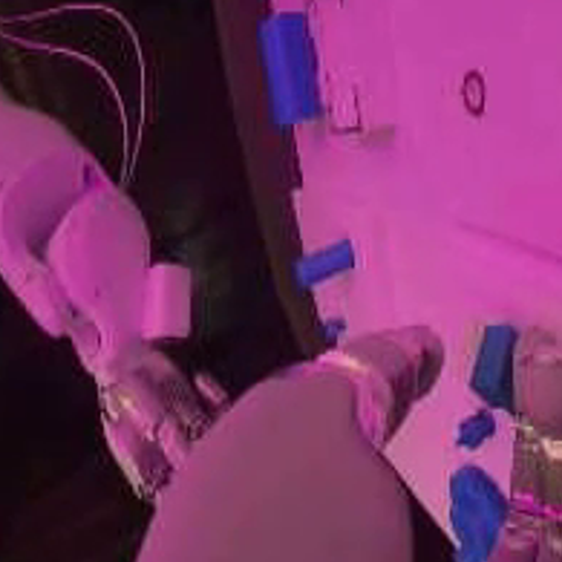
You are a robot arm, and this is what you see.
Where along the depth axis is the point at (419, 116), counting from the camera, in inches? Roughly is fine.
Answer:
6 in.
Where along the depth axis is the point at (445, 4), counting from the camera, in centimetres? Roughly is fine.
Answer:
13 cm.
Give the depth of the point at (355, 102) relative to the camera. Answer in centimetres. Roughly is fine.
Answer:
18 cm.
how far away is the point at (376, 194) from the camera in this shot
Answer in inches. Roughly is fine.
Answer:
9 in.
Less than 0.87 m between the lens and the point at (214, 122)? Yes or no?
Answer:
Yes.
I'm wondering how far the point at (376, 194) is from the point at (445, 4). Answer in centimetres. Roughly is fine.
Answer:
10 cm.
